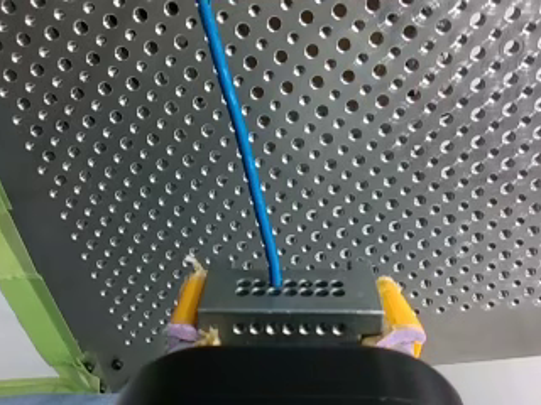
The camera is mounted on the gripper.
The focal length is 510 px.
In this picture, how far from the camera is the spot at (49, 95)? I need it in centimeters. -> 35.6 centimeters.
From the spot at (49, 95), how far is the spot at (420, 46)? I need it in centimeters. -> I'd say 24.8 centimeters.
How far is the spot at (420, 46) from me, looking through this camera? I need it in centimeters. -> Looks like 31.7 centimeters.
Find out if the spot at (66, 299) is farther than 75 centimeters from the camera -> No.
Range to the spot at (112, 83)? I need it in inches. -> 13.6 inches, roughly.
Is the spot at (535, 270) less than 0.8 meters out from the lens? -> Yes.
